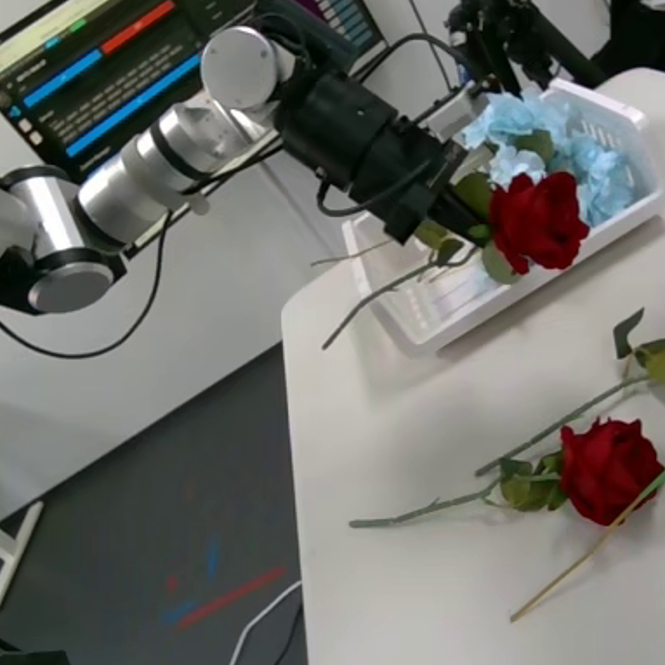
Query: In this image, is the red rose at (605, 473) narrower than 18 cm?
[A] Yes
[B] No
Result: [A] Yes
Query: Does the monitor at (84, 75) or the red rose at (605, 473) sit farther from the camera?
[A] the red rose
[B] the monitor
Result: [B] the monitor
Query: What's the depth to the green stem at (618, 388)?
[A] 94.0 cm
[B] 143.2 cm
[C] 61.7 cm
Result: [C] 61.7 cm
